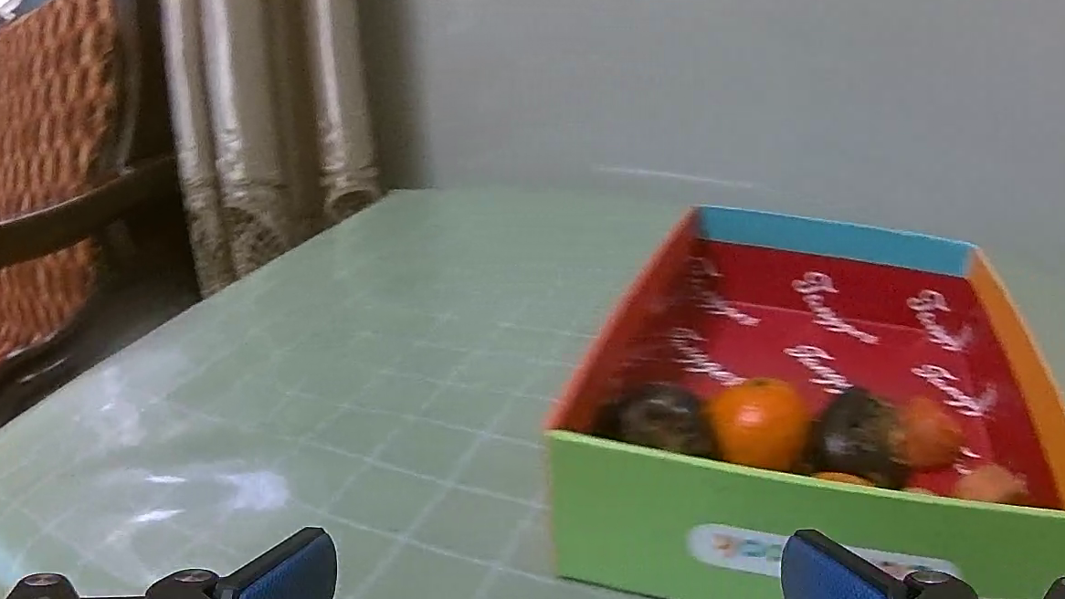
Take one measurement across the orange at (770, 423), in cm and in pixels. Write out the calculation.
Physical size ≈ 3.7 cm
Opposite edges: (708, 416), (809, 428)
Apparent size = √((809 - 708)² + (428 - 416)²) = 102 px
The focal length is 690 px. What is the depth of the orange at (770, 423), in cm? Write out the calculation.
Distance from the camera = focal length × physical size / apparent size = 690 × 3.7 / 102 = 25.0 cm
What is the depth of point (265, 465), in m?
0.270
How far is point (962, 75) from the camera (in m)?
0.470
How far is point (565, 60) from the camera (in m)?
0.604
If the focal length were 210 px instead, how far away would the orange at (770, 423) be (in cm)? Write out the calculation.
Distance from the camera = focal length × physical size / apparent size = 210 × 3.7 / 102 = 7.6 cm
